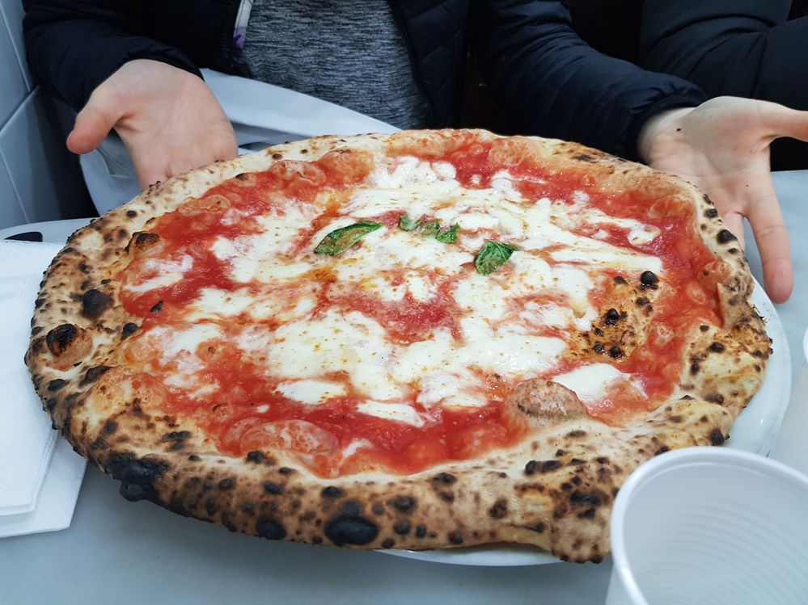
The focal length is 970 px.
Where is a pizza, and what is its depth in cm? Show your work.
Location: (399, 339)
Edges: (26, 356), (762, 328)
Span in pixels = sqrt((762 - 26)^2 + (356 - 328)^2) = 737 px
Physical span ≈ 35.1 cm
Distance = focal length * physical span / span in pixels = 970 * 35.1 / 737 = 46.2 cm
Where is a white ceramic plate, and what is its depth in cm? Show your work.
Location: (743, 436)
Edges: (397, 556), (788, 371)
Span in pixels = sqrt((788 - 397)^2 + (556 - 371)^2) = 433 px
Physical span ≈ 18.7 cm
Distance = focal length * physical span / span in pixels = 970 * 18.7 / 433 = 41.9 cm
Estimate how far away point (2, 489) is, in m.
0.402
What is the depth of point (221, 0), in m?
0.680
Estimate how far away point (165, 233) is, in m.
0.524
